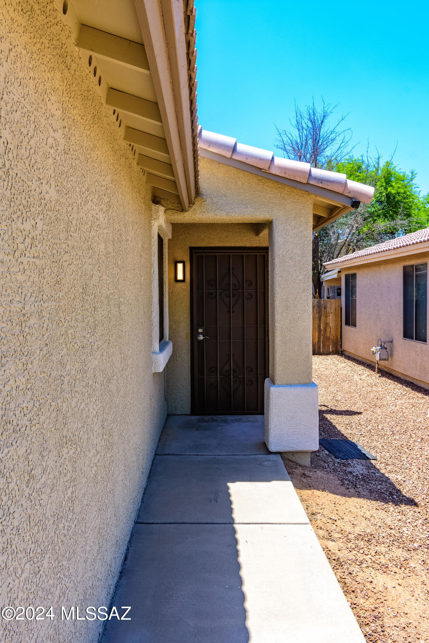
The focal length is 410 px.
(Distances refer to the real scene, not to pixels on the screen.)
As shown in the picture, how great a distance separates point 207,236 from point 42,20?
18.4 ft

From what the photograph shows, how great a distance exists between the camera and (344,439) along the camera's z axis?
680cm

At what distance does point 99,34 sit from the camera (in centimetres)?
207

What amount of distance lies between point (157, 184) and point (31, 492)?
368 cm

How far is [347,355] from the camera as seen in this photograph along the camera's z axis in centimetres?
1594

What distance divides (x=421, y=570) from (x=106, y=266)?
3.58 metres

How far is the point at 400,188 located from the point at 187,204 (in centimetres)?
3201

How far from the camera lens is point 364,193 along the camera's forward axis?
16.8ft

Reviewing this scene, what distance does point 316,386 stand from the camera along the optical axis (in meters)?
5.36

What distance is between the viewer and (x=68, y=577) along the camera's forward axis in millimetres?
1834

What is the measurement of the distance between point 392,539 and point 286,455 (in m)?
1.75

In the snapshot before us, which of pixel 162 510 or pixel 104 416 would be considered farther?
pixel 162 510

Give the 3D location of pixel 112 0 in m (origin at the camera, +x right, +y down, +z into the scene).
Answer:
(-0.43, -1.34, 1.73)

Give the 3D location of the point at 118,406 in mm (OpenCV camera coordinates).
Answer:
(-706, 622, 3041)

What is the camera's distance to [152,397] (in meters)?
5.11

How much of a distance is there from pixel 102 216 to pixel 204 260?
15.6ft

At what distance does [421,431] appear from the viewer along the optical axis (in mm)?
7164

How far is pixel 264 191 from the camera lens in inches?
208

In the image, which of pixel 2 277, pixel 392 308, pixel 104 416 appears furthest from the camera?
pixel 392 308

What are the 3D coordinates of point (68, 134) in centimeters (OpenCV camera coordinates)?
(-68, -87, 193)

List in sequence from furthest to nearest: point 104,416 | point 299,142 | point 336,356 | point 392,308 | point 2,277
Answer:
point 299,142 > point 336,356 > point 392,308 > point 104,416 > point 2,277

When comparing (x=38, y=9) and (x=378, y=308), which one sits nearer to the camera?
(x=38, y=9)
